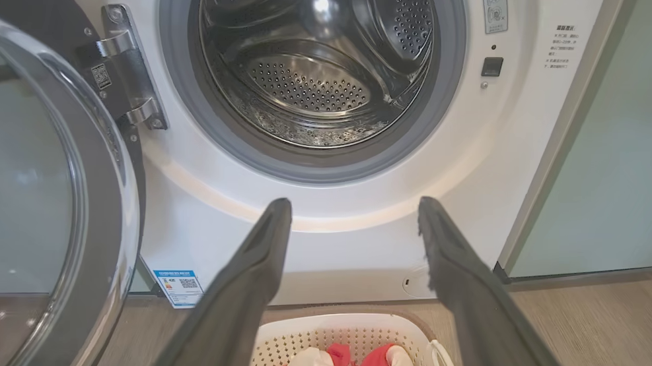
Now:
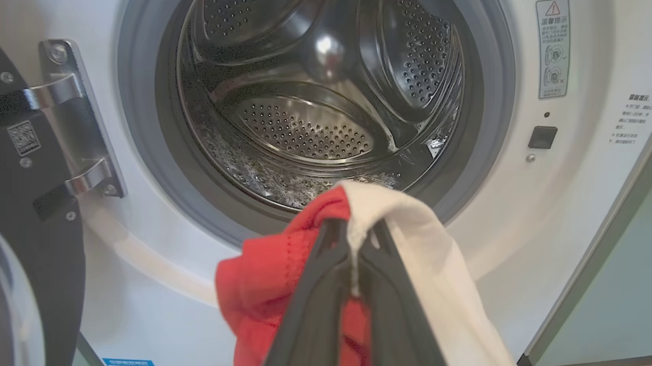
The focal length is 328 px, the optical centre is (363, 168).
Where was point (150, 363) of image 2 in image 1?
[192, 272]
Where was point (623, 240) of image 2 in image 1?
[571, 156]
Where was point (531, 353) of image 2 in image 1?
[506, 266]
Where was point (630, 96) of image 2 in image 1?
[557, 27]
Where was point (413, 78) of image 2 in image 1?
[404, 31]
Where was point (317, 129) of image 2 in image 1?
[319, 84]
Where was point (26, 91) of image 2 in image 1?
[98, 42]
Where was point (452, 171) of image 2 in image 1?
[423, 102]
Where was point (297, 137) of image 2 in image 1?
[301, 92]
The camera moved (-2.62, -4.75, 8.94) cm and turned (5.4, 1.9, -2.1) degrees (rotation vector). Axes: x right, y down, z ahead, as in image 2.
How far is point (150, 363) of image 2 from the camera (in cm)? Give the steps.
Match in image 1: (192, 272)
Lens distortion: too large to triangulate
Estimated depth ≈ 43.4 cm
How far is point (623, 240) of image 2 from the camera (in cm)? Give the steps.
Match in image 1: (571, 156)
Lens distortion: too large to triangulate
Estimated depth ≈ 36.8 cm
